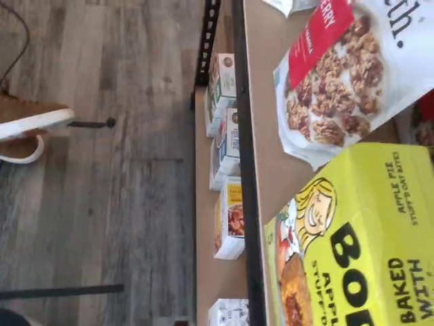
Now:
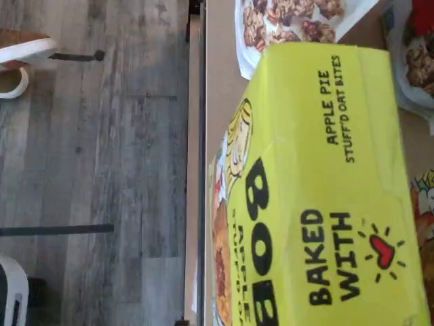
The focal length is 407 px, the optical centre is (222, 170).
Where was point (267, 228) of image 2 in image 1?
[361, 273]
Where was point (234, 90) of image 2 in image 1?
[278, 163]
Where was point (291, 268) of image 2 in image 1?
[386, 298]
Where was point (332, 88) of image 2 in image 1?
[396, 174]
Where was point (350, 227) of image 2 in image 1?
[421, 269]
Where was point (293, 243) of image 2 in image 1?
[385, 281]
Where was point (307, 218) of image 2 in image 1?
[392, 264]
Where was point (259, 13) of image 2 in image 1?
[304, 106]
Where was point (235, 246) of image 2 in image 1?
[319, 289]
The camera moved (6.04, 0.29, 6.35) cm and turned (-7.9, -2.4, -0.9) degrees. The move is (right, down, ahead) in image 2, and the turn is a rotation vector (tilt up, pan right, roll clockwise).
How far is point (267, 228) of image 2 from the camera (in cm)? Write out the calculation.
Match in image 1: (361, 273)
Lens distortion: small
Without the rotation = (361, 273) rotated by (7.9, 2.4, 0.9) degrees = (375, 218)
Disparity in x = 375 − 267 = 108 px
Pixels from centre = 375 − 222 = 153 px
Depth = (focal length × move right − pixels from centre × move ahead) / disparity = (407 × 6.04 − 153 × 6.35) / 108 = (2458.28 − 971.55) / 108 = 1486.73 / 108 = 13.8 cm
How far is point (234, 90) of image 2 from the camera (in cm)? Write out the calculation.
Match in image 1: (278, 163)
Lens distortion: small
Without the rotation = (278, 163) rotated by (7.9, 2.4, 0.9) degrees = (297, 107)
Disparity in x = 297 − 234 = 63 px
Pixels from centre = 297 − 222 = 75 px
Depth = (focal length × move right − pixels from centre × move ahead) / disparity = (407 × 6.04 − 75 × 6.35) / 63 = (2458.28 − 476.25) / 63 = 1982.03 / 63 = 31.5 cm
